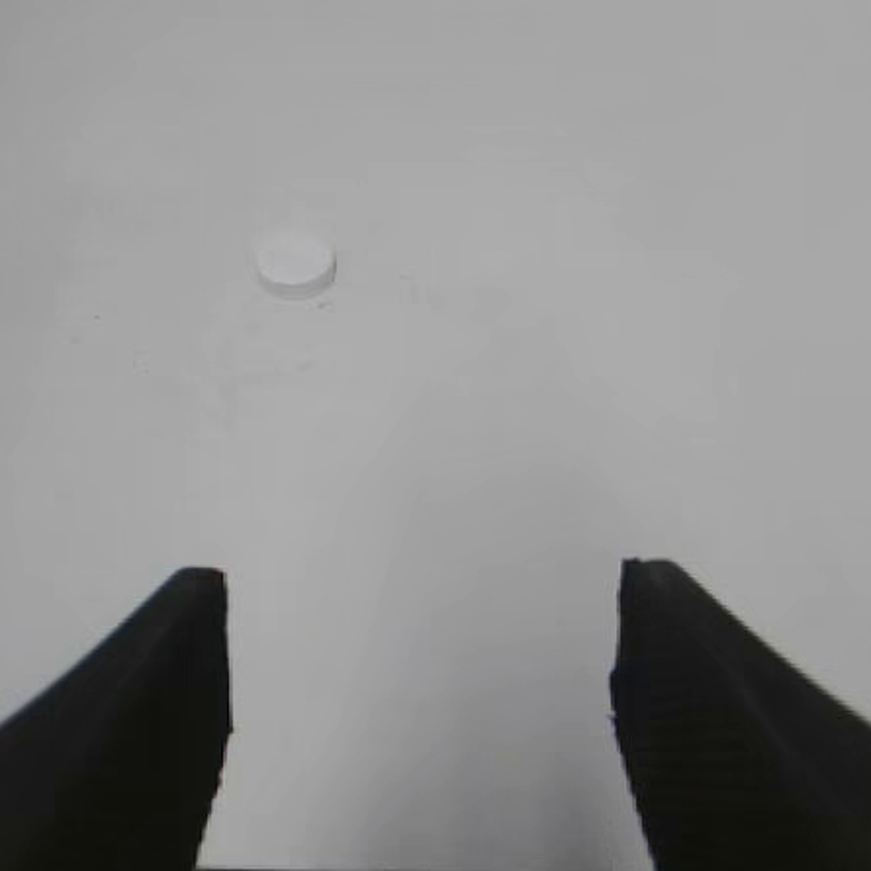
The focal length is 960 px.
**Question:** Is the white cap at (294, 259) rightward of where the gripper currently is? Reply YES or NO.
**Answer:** NO

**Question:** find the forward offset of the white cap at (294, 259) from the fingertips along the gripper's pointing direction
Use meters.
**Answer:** 0.366

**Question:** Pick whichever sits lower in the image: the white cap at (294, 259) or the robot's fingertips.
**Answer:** the robot's fingertips

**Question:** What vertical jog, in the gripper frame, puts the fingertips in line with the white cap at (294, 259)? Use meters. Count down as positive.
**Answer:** 0.044

